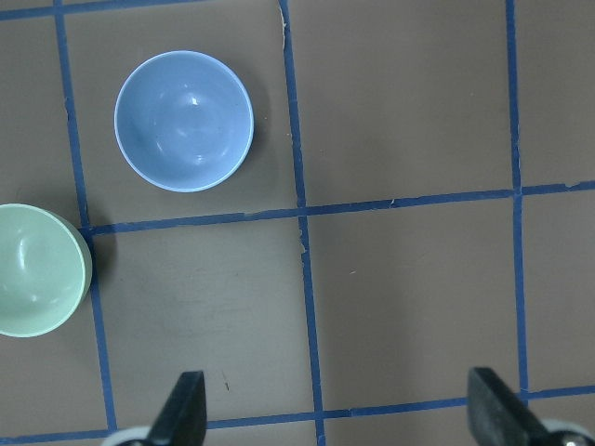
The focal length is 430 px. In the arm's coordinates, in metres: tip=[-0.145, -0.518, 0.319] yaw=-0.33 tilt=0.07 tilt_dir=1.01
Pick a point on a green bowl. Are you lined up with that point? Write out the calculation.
Green bowl: at (46, 268)
Where the gripper would land: (308, 262)
Error right in the image ≈ -0.290 m
Error up in the image ≈ -0.001 m
Image right, in the arm's axes = (cos(yaw), sin(yaw)) = (cos(-0.33), sin(-0.33)) = (0.946, -0.324)
Image up, in the arm's axes = (-sin(yaw), cos(yaw)) = (0.324, 0.946)
Move = error right × image right + error up × image up = -0.290 × (0.946, -0.324) + (-0.001) × (0.324, 0.946) = (-0.275, 0.093) m
New position = tip + move = (-0.145, -0.518) + (-0.275, 0.093) = (-0.420, -0.425) m
Distance to move = √((-0.275)² + 0.093²) = 0.290 m
Lined up (within 0.02 m)? 0.290 ≥ 0.02, so no
